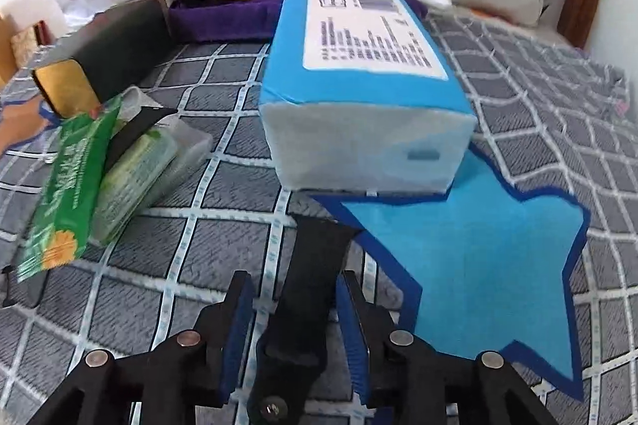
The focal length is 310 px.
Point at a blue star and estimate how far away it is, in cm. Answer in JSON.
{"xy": [487, 262], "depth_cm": 12.0}
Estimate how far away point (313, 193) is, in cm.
15.1
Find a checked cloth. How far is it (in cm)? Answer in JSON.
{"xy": [136, 262], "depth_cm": 13.5}
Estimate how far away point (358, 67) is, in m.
0.117
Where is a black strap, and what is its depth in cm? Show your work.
Location: (309, 292)
Endpoints: (268, 318), (326, 332)
Apparent span = sqrt((326 - 268)^2 + (332 - 318)^2) = 60 px
Physical span ≈ 2.3 cm
Depth = focal length * physical span / apparent span = 310 * 2.3 / 60 = 11.9 cm
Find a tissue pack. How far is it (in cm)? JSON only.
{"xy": [362, 86], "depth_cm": 11.1}
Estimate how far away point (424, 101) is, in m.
0.107
